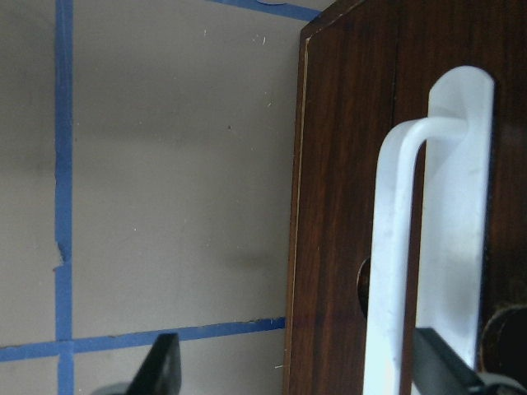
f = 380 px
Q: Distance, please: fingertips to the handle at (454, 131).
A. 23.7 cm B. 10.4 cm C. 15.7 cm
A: B
